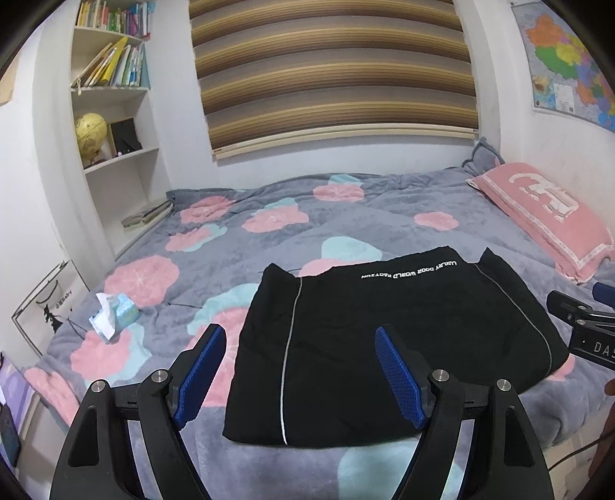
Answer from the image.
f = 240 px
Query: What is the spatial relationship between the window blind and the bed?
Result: The window blind hangs above the far side of the bed.
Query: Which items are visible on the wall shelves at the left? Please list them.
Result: Books, a globe, a dark framed object
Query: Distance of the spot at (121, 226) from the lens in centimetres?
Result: 94.6 cm
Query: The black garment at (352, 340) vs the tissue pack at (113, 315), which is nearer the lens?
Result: the black garment
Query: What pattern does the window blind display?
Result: Horizontal stripes
